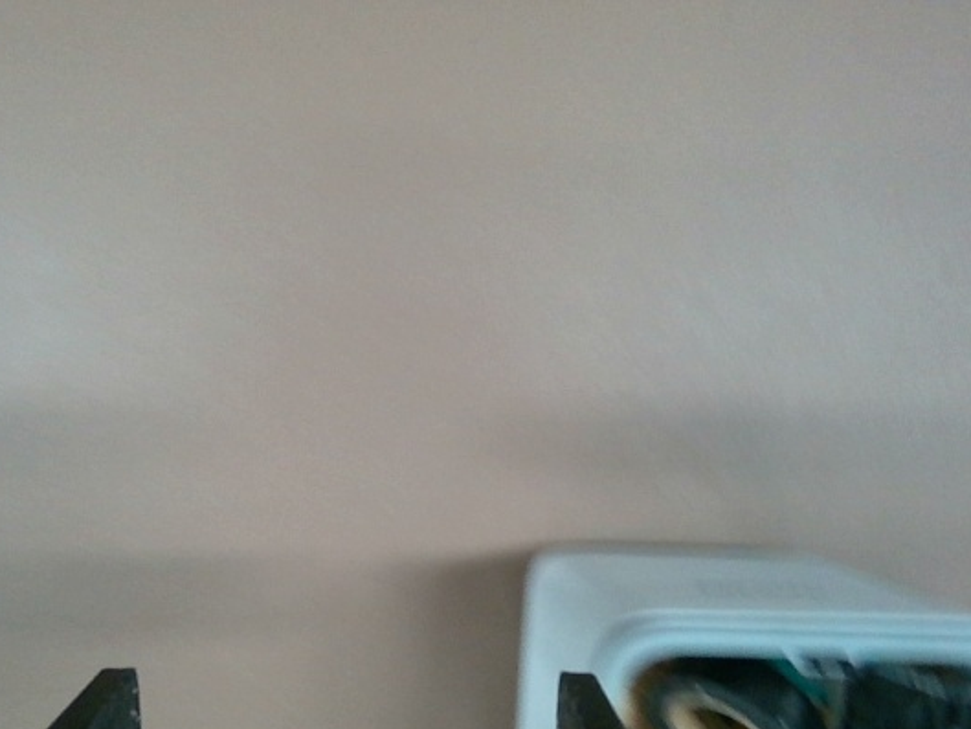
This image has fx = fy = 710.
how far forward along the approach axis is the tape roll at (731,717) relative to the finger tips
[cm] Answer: 5.3 cm
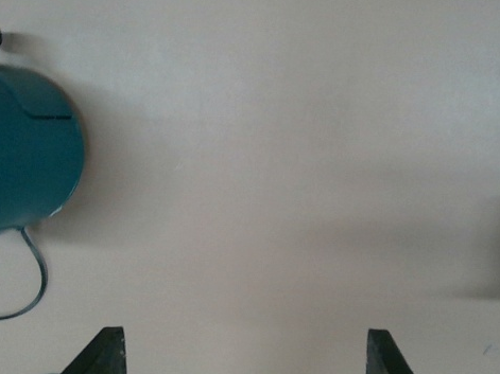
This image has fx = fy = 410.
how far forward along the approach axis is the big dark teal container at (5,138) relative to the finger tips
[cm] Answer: 28.1 cm
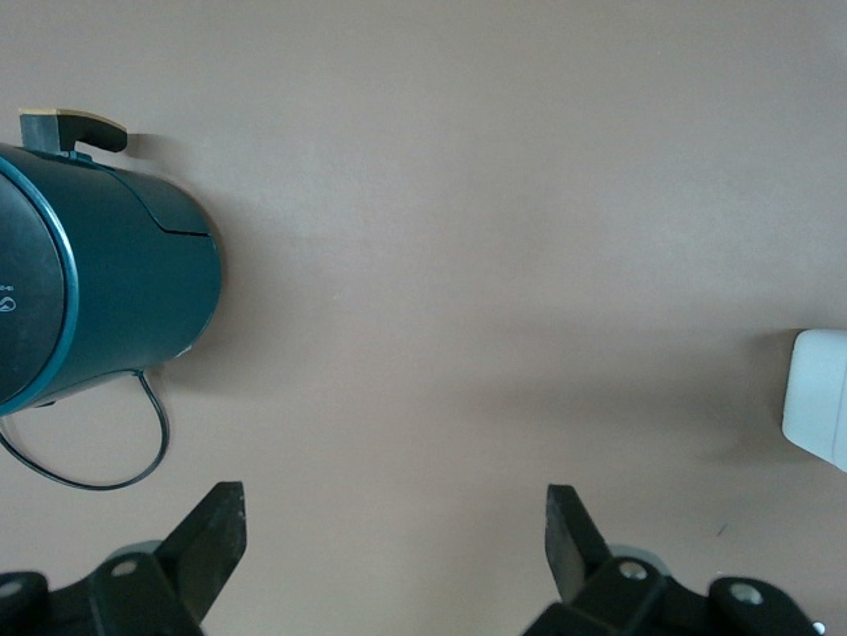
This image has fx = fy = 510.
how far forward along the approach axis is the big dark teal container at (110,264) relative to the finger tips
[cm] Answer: 25.5 cm
